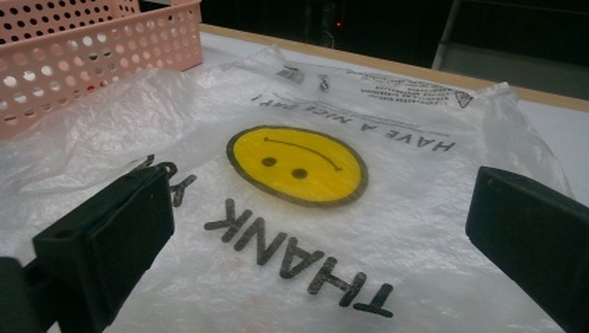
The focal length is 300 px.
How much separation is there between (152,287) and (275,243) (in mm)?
73

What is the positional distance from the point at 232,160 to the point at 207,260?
86 mm

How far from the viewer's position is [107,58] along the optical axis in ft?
1.057

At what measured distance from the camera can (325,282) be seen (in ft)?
0.547

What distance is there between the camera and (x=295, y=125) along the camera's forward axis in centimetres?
28.9

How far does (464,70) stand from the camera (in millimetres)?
1489

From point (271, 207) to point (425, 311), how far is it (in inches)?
4.33

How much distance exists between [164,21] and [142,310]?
1.091 feet

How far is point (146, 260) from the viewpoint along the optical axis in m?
0.073

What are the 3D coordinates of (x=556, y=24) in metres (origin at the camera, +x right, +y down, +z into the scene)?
(1.069, -0.580, 1.225)

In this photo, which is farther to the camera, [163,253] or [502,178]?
[163,253]

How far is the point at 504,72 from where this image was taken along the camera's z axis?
140.6cm

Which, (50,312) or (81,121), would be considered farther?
(81,121)

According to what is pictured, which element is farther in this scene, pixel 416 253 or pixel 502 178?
pixel 416 253

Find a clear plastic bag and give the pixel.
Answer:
(299, 167)

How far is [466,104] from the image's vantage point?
263 millimetres

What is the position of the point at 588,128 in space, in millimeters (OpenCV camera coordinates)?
(296, -38, 303)

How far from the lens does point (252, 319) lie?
15.2 cm
